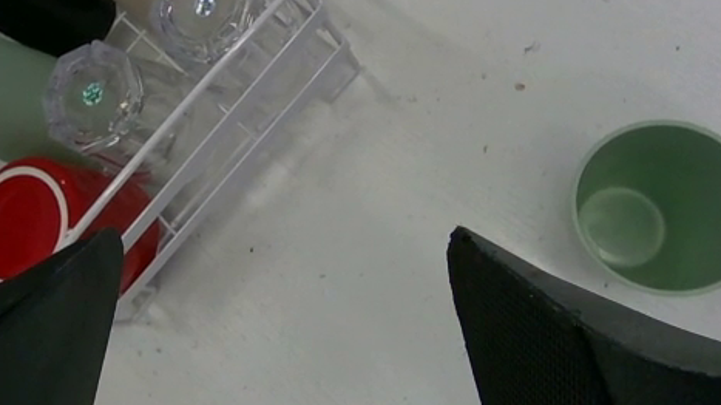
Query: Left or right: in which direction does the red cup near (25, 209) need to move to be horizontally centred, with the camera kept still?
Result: right
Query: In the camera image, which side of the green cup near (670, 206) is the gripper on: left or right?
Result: left
